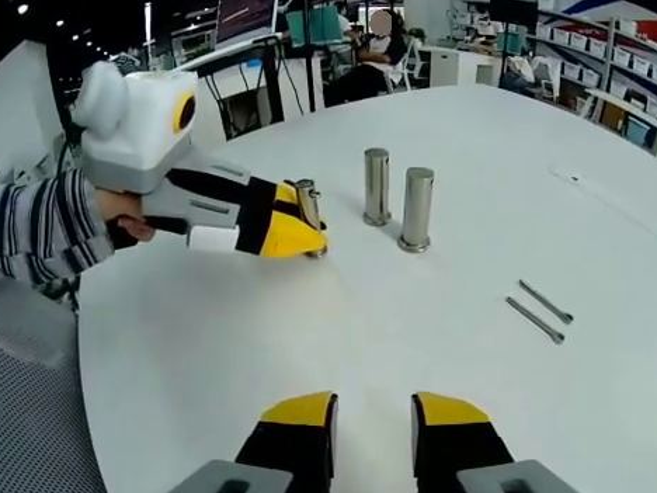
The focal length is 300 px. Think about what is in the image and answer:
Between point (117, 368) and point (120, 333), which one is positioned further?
point (120, 333)

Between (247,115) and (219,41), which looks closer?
(219,41)

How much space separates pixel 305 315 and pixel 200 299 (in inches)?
3.47

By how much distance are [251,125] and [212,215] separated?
2634 millimetres

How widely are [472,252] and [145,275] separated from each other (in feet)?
0.96

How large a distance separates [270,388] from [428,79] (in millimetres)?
3651

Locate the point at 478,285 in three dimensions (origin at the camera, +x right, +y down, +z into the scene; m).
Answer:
(0.107, 0.028, 0.193)

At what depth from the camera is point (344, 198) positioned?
29.7 centimetres

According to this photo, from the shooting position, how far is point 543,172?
1.051 ft

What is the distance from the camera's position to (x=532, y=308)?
17.0cm

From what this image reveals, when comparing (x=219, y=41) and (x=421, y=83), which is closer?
(x=219, y=41)

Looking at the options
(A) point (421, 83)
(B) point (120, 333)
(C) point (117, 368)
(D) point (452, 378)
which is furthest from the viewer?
(A) point (421, 83)

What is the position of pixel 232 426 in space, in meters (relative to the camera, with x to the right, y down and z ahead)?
(-0.057, 0.099, 0.138)

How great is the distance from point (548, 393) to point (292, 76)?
2171 millimetres

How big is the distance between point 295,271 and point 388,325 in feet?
0.27

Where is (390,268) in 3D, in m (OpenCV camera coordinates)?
(0.046, 0.017, 0.217)

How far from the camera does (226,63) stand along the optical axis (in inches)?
22.27

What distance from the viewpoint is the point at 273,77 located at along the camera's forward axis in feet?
2.32

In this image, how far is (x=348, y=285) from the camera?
0.21 metres

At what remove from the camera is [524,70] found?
8.639 ft

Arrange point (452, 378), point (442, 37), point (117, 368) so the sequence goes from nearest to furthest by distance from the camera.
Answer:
point (452, 378), point (117, 368), point (442, 37)

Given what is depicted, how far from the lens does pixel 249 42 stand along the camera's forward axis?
466 mm

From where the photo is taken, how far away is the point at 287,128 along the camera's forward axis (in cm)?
50.3
